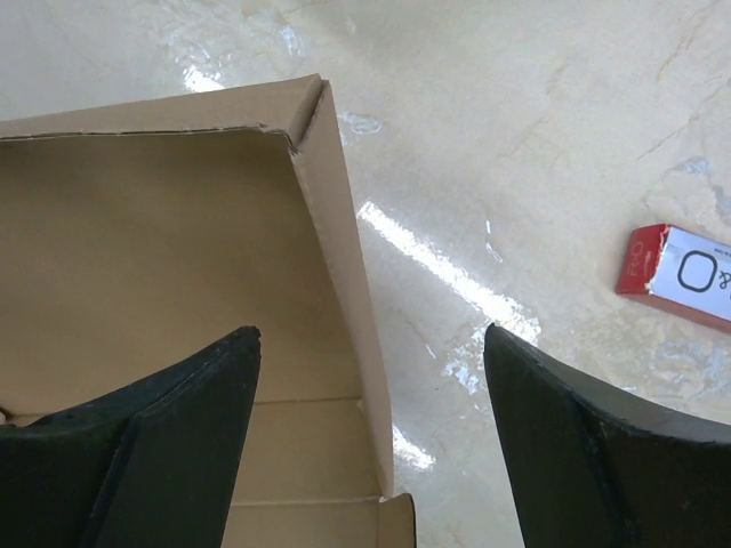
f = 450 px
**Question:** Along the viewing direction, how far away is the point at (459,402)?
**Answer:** 12.9 inches

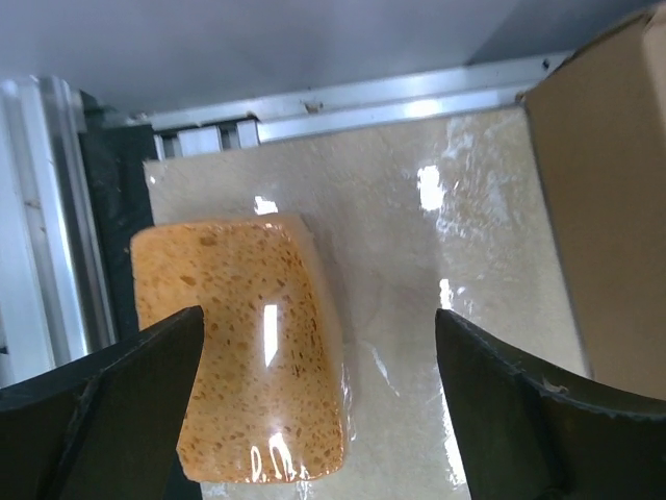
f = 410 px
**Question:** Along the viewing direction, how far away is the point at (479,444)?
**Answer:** 4.0 inches

